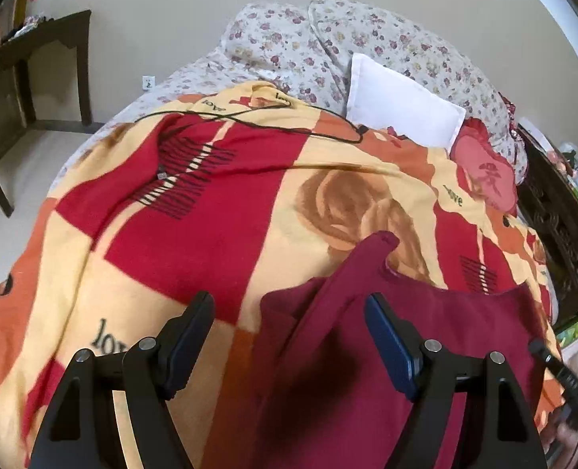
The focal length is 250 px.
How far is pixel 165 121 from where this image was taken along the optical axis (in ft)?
0.92

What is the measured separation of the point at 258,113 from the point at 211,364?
0.35 metres

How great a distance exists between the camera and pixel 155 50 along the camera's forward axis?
784mm

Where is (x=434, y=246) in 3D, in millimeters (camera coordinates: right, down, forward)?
(217, 18, 319)

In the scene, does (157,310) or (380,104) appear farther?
(380,104)

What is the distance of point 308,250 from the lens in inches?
8.73

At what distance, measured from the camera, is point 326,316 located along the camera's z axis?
14.1cm

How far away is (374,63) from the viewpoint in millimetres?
553

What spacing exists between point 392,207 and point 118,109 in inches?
59.57

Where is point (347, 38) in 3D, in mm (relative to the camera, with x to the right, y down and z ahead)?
(173, -582, 541)

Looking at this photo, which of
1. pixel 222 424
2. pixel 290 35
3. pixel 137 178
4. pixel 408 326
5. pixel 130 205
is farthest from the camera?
pixel 290 35

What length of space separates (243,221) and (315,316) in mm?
121

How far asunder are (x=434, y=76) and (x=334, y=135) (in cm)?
59.6

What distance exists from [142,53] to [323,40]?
0.91 m

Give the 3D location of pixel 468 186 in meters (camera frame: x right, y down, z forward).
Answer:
(0.387, -0.104, 0.418)

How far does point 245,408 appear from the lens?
0.14m

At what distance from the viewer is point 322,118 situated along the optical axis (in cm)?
38.8

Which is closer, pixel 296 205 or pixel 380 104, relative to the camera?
pixel 296 205

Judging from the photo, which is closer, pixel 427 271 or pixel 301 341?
pixel 301 341

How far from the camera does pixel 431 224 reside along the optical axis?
0.33 metres

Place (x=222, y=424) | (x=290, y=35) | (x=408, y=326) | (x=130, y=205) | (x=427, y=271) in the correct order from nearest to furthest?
1. (x=408, y=326)
2. (x=222, y=424)
3. (x=130, y=205)
4. (x=427, y=271)
5. (x=290, y=35)

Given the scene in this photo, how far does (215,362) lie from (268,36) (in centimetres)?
77.1

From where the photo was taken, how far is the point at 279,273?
0.20m
